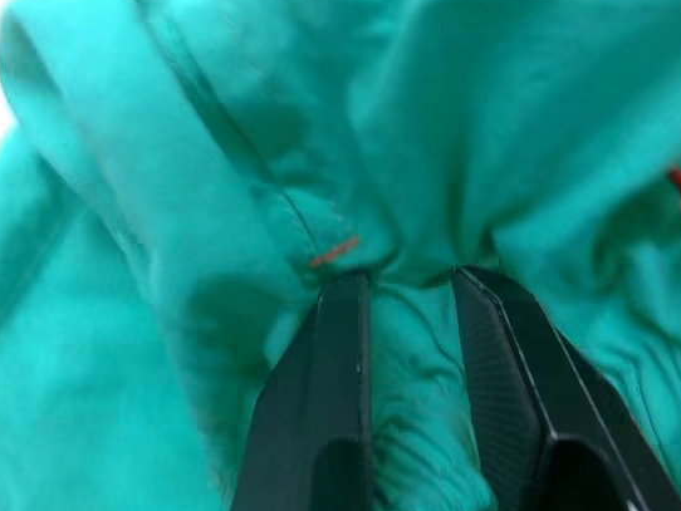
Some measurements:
Along the camera's viewing axis, the spot at <656, 73> is 7 centimetres out.
Straight-line distance, the spot at <158, 79> to the spot at <656, 73>: 7 centimetres.
Along the camera's viewing axis, the spot at <270, 428> is 6 centimetres out.
Between the spot at <520, 466> and the spot at <270, 428>, the distance is 3 centimetres.
Judging by eye, the spot at <479, 397> is 7 centimetres from the camera.
In this image, the depth of the spot at <158, 79> is roughly 7 centimetres.
The camera is separated from the spot at <361, 200> by 9 centimetres.
